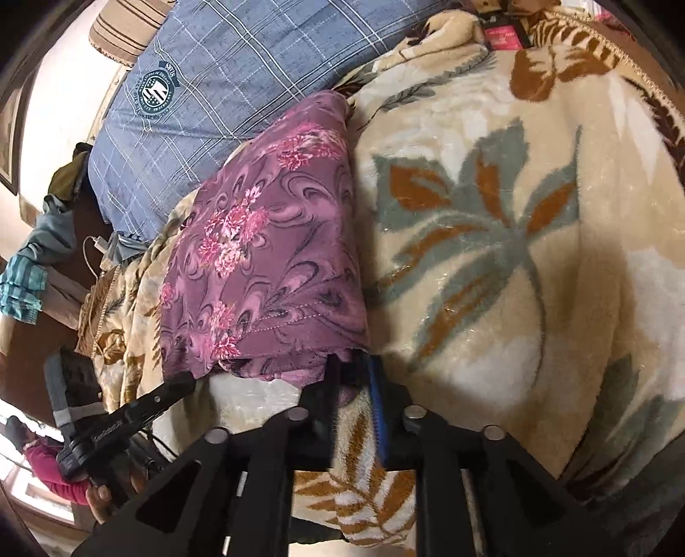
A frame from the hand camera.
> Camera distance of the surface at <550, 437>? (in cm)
7.0
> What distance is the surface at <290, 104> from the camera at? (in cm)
34.5
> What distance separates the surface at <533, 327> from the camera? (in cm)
8.7
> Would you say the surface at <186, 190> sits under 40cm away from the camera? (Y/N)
N
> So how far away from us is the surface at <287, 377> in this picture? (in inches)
5.2
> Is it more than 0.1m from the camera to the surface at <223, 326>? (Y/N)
Y
